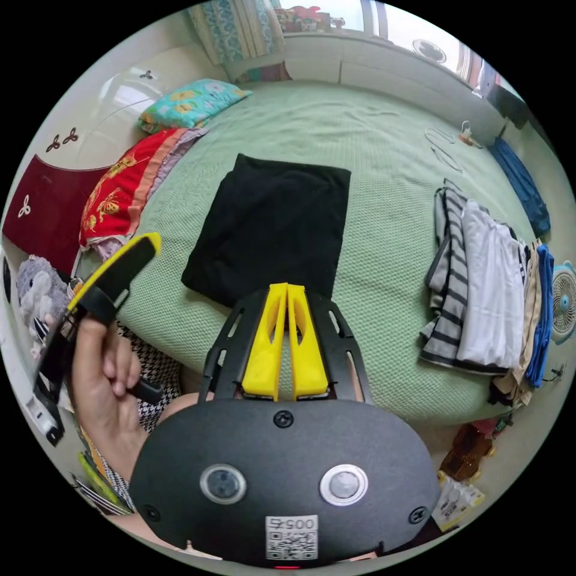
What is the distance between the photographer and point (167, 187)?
344 millimetres

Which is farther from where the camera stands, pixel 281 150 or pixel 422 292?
pixel 281 150

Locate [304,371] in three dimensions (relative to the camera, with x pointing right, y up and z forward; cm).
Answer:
(0.6, -3.3, 6.5)

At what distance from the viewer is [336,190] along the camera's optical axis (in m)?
0.263

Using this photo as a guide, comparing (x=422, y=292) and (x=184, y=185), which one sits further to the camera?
(x=184, y=185)

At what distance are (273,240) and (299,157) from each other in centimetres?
22.0

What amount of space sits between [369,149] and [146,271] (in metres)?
0.592

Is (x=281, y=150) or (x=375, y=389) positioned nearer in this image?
(x=375, y=389)

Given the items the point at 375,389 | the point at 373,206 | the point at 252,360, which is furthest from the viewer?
the point at 373,206

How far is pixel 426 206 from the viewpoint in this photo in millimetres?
247

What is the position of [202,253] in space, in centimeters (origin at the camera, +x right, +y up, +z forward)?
(-15.0, 6.6, 26.3)

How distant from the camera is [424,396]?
7.20 inches

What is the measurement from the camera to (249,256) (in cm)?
25.6

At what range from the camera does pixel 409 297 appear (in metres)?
0.226

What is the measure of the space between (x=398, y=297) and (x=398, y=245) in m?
0.088

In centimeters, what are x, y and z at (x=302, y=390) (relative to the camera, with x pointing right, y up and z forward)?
(0.5, -3.9, 5.9)

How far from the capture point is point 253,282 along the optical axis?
9.77 inches

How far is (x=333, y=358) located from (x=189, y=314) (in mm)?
272

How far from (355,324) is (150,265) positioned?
16.59 inches

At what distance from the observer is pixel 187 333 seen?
255 mm

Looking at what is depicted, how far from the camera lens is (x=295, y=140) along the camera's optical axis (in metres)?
0.315

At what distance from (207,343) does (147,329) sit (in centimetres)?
16.5

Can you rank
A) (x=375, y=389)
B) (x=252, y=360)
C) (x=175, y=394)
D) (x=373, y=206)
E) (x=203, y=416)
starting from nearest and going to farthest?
1. (x=203, y=416)
2. (x=252, y=360)
3. (x=375, y=389)
4. (x=373, y=206)
5. (x=175, y=394)
